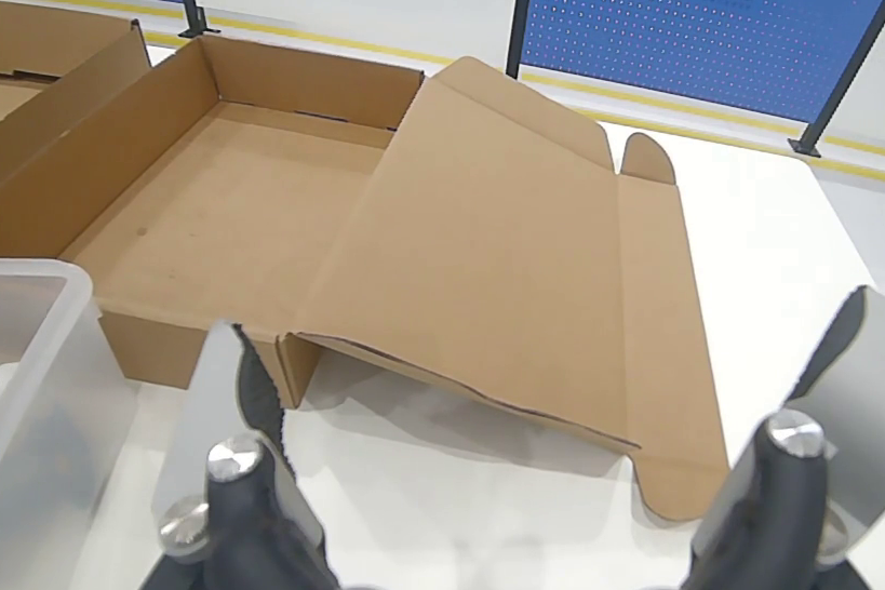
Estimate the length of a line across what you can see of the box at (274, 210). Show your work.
Actual span ≈ 47.8 cm
Edge pixels: (41, 149), (701, 323)
Apparent span = √((701 − 41)² + (323 − 149)²) = 683 px
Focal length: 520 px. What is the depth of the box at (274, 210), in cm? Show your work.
Depth = focal length × actual span / apparent span = 520 × 47.8 / 683 = 36.4 cm
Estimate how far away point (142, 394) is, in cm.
29.0
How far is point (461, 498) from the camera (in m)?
0.28
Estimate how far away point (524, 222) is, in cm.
38.9
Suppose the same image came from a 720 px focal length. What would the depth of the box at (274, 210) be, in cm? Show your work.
Depth = focal length × actual span / apparent span = 720 × 47.8 / 683 = 50.4 cm
